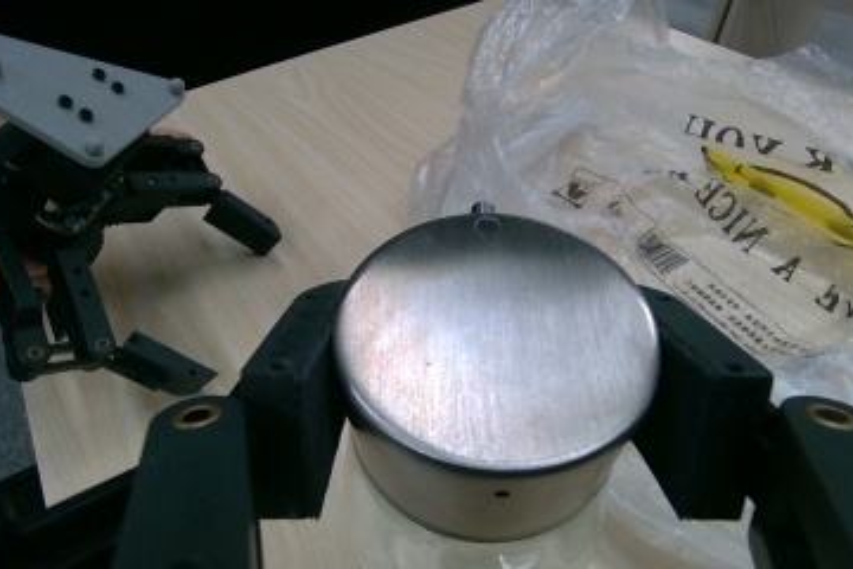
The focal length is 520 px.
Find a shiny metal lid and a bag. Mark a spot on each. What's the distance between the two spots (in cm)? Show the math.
Shiny metal lid: at (496, 340), depth: about 7.5 cm
Bag: at (740, 171), depth: about 32.4 cm
Difference across the image: about 20.0 cm
Depth difference = 32.4 - 7.5 = 24.9 cm
Distance = sqrt(difference across the image^2 + depth difference^2) = sqrt(20.0^2 + 24.9^2) = 31.9 cm
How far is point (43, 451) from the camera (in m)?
0.228
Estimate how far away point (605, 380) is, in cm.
7.1
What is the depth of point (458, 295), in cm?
8.0
